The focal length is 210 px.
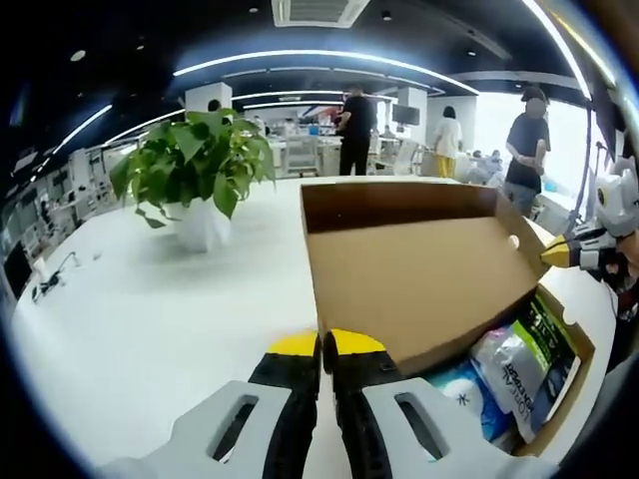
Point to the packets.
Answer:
(519, 364)

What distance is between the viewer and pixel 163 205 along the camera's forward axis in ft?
0.974

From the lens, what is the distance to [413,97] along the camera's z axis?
15.766ft

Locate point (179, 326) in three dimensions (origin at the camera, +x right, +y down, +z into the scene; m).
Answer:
(-0.219, 0.132, 0.235)

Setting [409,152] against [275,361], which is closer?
[275,361]

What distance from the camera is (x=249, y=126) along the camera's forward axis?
1.321 ft

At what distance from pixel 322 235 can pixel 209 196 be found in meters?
0.269

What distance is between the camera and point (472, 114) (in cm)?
380.7

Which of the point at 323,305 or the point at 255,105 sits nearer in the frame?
the point at 323,305

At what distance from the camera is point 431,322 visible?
0.488ft

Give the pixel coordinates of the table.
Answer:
(150, 319)

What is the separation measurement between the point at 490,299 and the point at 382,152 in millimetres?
5013

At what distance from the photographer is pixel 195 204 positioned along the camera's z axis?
13.36 inches

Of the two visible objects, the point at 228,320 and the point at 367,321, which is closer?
the point at 367,321

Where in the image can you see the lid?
(419,274)

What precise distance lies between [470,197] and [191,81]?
563.7 cm

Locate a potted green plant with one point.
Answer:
(200,185)

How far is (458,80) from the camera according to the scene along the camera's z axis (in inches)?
130.18

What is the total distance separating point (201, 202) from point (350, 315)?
1.132 feet

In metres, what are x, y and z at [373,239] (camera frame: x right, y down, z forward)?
(0.047, 0.002, 0.207)

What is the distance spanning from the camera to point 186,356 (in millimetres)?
195
